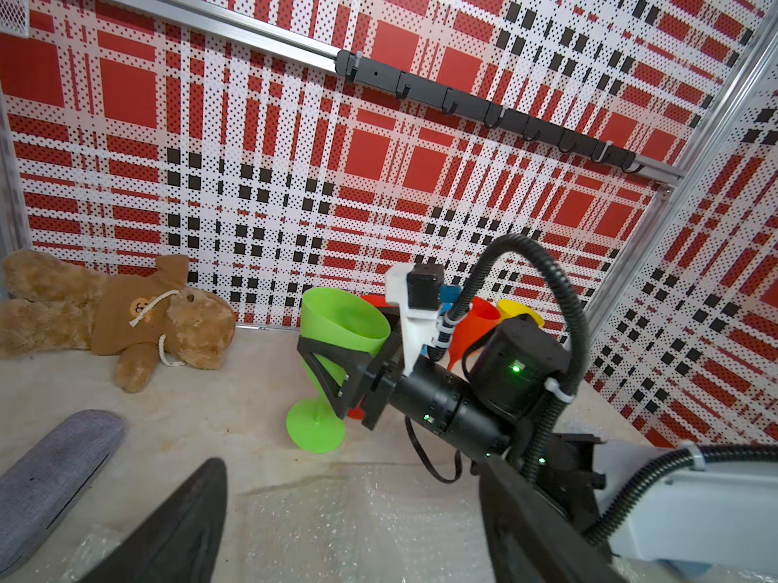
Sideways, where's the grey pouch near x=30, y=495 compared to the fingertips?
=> Left: 0.293 m.
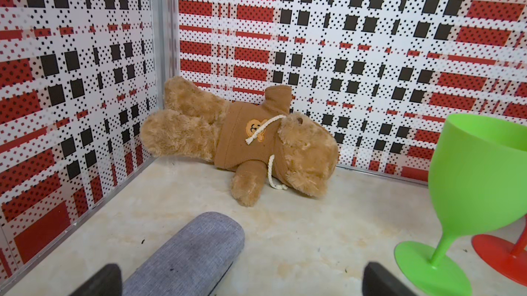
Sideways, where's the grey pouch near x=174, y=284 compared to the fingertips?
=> Left: 0.056 m.
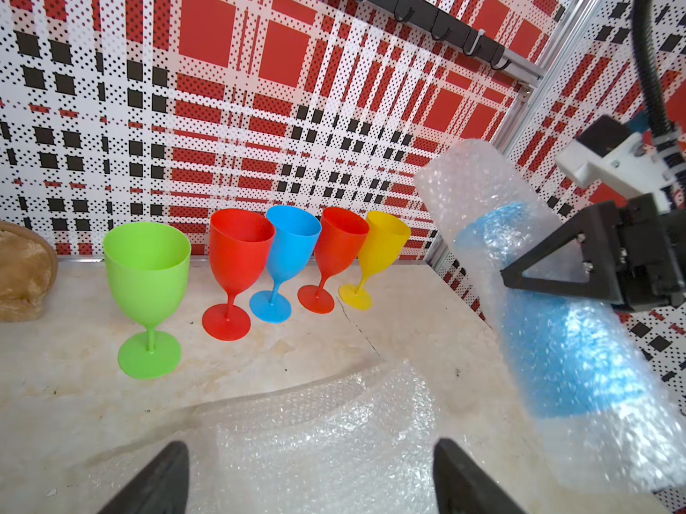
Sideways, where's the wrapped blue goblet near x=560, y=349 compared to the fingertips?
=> Right: 0.189 m.
